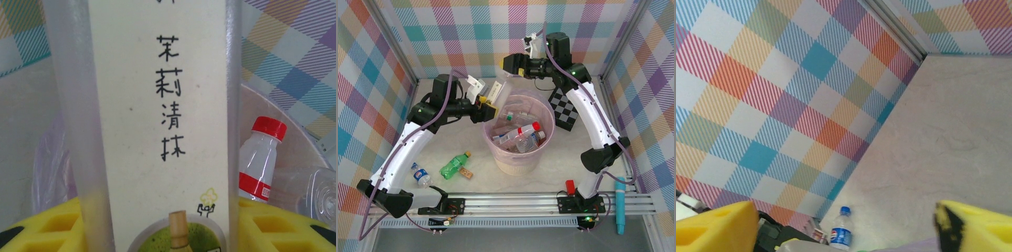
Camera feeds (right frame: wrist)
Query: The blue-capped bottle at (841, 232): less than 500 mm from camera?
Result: No
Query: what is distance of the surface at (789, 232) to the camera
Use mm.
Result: About 208 mm
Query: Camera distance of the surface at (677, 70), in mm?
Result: About 535 mm
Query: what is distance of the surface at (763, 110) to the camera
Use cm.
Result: About 64.8 cm
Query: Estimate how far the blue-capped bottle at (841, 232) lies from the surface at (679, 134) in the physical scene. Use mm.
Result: About 508 mm
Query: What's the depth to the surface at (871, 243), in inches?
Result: About 23.4 in
